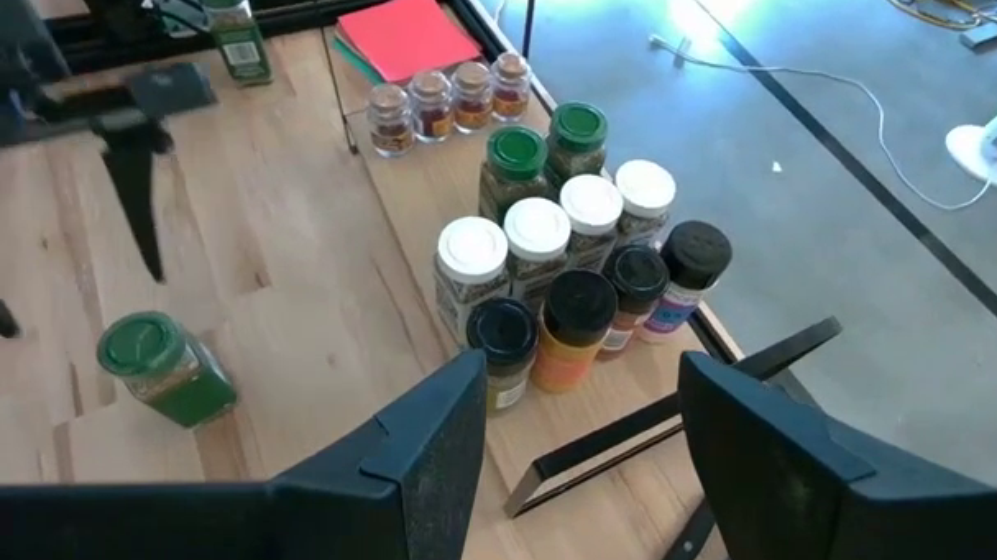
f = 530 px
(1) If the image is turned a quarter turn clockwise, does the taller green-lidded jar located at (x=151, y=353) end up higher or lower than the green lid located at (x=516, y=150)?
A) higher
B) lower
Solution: A
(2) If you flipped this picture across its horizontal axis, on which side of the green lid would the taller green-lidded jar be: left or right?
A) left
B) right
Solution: A
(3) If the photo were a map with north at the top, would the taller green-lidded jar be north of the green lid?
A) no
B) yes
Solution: A
